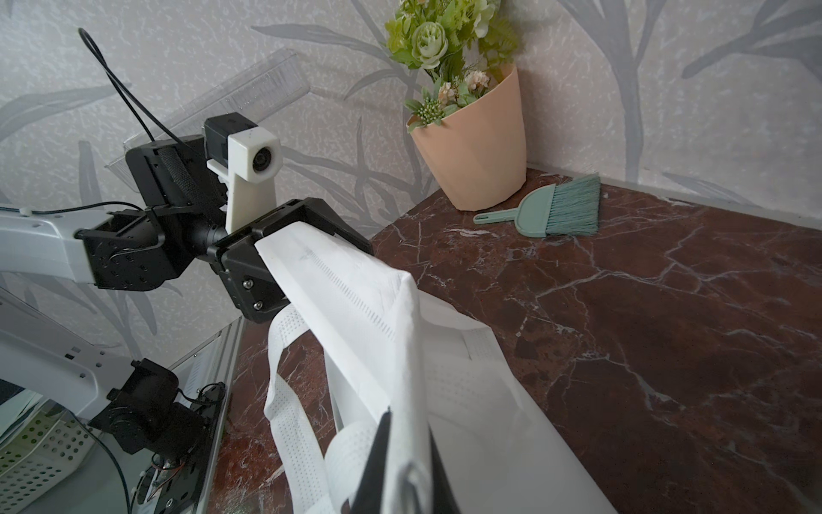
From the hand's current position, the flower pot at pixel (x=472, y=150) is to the right.
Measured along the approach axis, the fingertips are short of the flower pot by 432 mm.
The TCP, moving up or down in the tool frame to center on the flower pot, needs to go 25 mm up.
